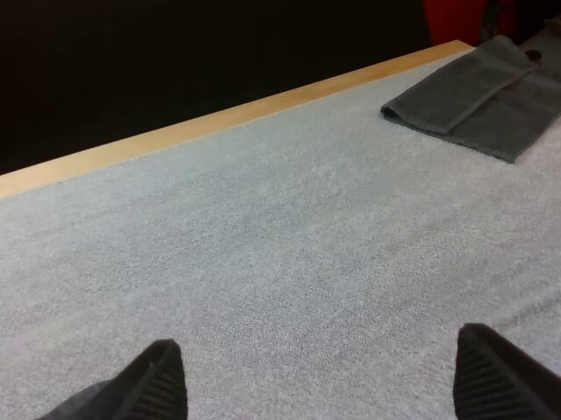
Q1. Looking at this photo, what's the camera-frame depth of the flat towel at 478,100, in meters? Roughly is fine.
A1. approximately 0.65m

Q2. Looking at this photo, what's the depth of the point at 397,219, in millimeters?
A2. approximately 527mm

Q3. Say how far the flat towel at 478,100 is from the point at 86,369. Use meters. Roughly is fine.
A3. approximately 0.52m

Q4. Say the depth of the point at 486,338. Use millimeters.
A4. approximately 91mm

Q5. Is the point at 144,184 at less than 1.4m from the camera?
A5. yes

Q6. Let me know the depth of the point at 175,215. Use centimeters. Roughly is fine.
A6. approximately 55cm

